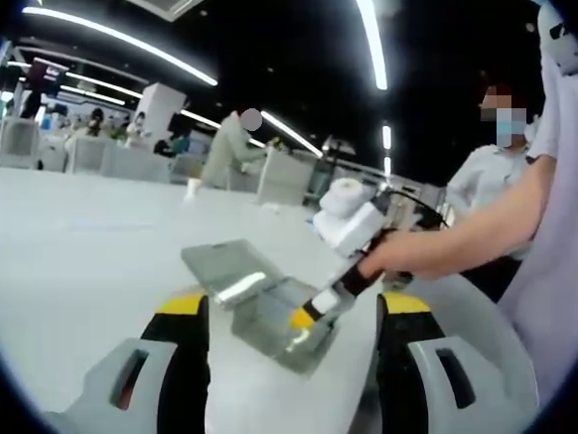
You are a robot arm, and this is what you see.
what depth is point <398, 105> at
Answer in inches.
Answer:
It's 118.6 inches away.
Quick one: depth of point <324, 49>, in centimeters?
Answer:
About 228.2 centimeters.
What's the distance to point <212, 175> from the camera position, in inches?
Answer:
Estimated at 67.1 inches.
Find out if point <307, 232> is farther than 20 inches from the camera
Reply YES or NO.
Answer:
YES
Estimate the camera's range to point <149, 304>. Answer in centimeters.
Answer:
It's 23.5 centimeters away.
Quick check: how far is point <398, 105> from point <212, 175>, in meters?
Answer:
~3.342 meters
